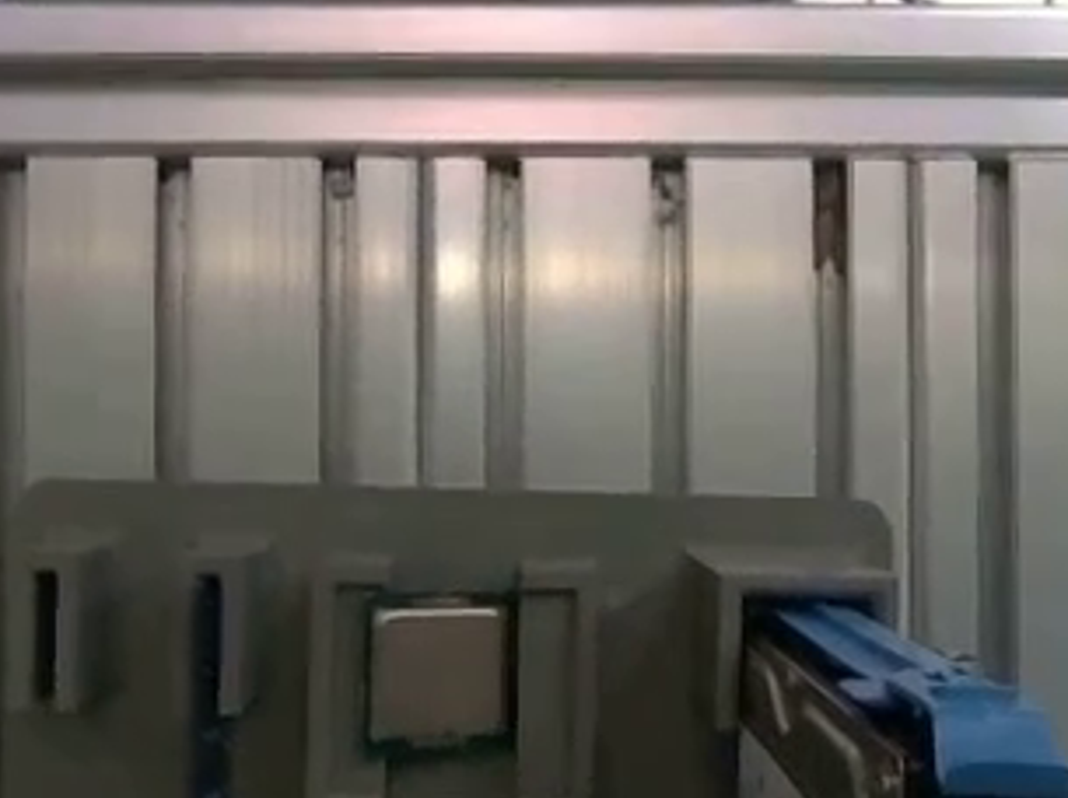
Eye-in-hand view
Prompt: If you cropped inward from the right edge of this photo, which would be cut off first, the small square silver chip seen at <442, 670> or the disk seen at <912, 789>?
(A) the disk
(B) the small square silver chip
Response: (A)

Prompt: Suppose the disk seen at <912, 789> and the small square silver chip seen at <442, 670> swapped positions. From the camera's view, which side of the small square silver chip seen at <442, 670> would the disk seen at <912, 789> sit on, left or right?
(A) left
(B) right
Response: (A)

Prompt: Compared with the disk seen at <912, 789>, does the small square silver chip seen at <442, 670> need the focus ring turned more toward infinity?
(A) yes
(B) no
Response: (A)

